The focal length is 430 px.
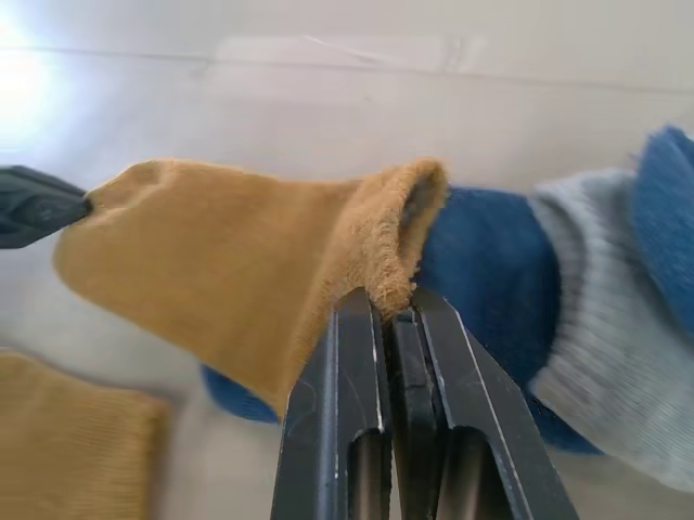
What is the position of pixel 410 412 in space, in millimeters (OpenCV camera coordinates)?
(10, 22, 61)

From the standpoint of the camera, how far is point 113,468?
15.9 centimetres

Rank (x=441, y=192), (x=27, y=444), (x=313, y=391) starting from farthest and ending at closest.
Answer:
1. (x=27, y=444)
2. (x=441, y=192)
3. (x=313, y=391)

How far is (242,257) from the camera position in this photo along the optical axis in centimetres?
15.6

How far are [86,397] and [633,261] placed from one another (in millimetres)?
207

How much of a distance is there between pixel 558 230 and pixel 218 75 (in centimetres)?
26.8

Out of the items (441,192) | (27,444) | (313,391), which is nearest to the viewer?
(313,391)

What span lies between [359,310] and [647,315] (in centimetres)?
8.3

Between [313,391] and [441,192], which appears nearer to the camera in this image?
[313,391]

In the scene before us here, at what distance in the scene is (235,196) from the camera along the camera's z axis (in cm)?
16.2

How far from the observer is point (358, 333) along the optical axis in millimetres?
71

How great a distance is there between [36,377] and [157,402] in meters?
0.064

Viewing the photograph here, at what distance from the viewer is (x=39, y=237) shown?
0.188 metres

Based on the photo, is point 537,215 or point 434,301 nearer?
point 434,301

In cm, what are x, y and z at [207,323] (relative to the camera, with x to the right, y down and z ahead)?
(-4.7, 2.2, 15.0)

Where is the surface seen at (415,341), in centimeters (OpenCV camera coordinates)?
(1.2, 1.3, 7.1)

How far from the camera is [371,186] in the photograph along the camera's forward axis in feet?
0.434

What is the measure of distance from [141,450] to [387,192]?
135 mm

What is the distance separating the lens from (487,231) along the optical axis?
0.158m

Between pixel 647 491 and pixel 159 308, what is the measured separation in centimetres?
16.2

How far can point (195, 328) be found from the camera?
0.492 feet

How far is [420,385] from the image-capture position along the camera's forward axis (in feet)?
0.210

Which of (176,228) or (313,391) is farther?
(176,228)
